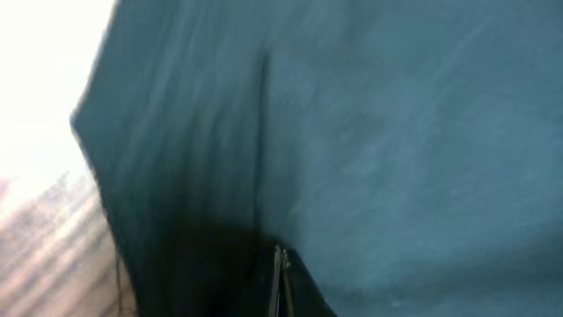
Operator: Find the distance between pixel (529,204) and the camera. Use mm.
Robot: 134
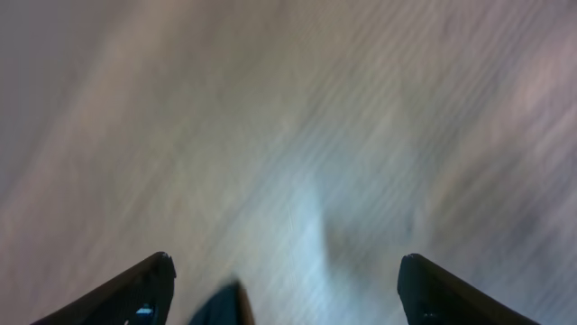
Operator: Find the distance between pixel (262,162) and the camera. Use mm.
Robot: 249
